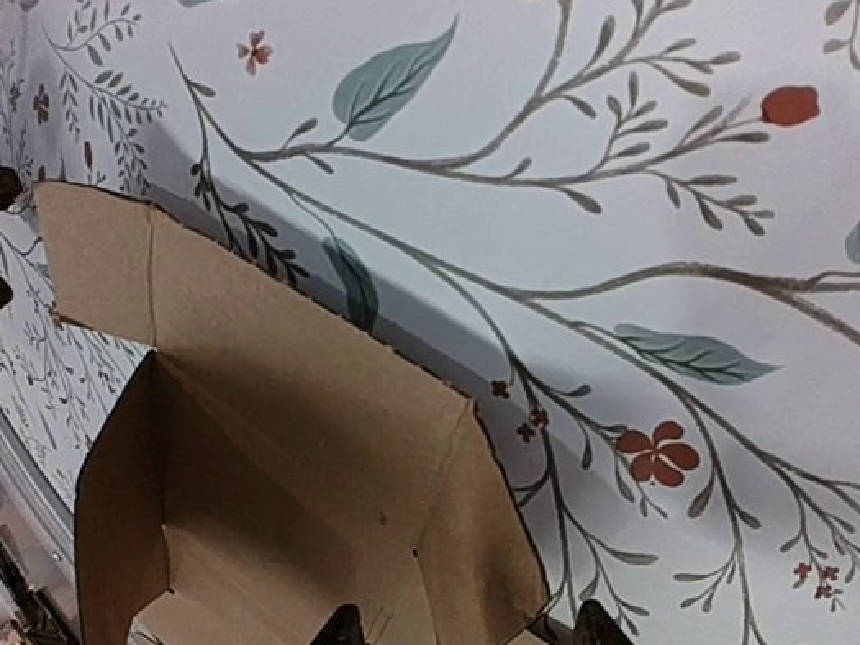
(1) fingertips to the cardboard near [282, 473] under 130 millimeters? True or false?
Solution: true
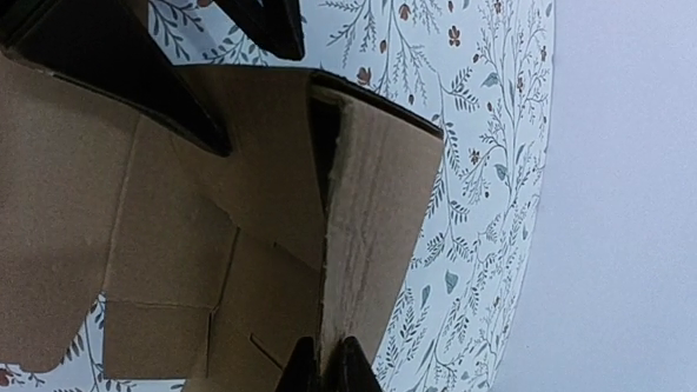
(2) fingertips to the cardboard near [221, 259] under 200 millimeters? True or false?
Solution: true
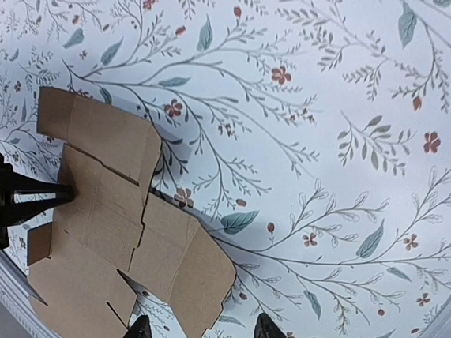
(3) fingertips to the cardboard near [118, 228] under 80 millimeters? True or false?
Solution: false
